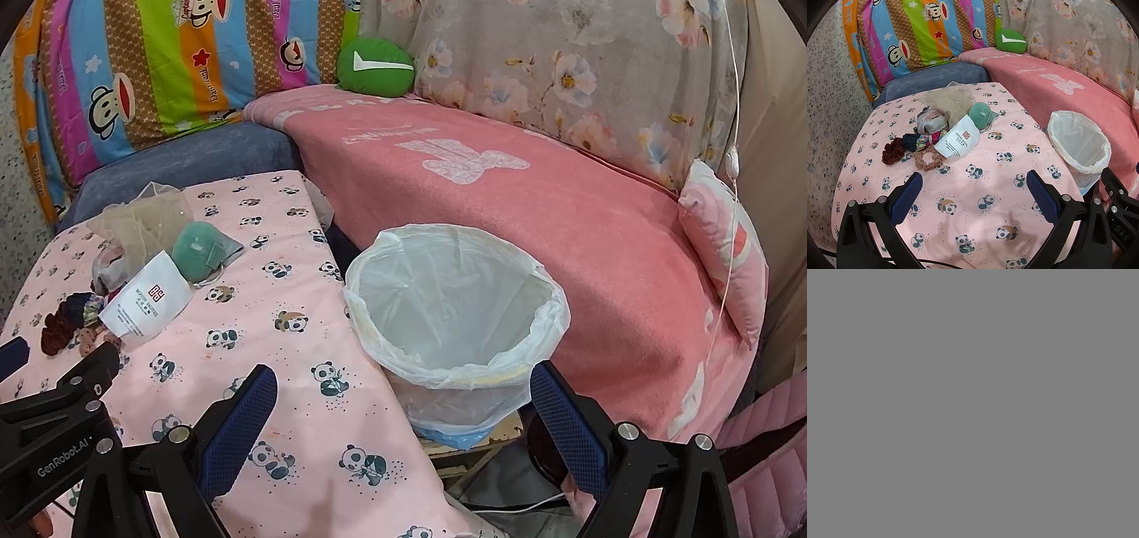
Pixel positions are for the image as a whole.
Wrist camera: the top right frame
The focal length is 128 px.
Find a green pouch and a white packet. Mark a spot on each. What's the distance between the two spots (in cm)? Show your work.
Green pouch: pixel (980, 115), depth ≈ 32.2 cm
White packet: pixel (959, 142), depth ≈ 27.5 cm
Gap in the image plane ≈ 8.1 cm
Depth gap = 32.2 - 27.5 = 4.7 cm
Distance = sqrt(gap in the image plane^2 + depth gap^2) = sqrt(8.1^2 + 4.7^2) = 9.4 cm
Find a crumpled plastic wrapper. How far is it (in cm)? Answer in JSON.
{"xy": [931, 122], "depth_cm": 29.8}
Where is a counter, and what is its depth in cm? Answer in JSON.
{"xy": [952, 207], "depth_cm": 20.2}
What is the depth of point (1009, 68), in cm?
64.4
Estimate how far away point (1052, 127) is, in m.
0.31
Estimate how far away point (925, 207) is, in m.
0.20
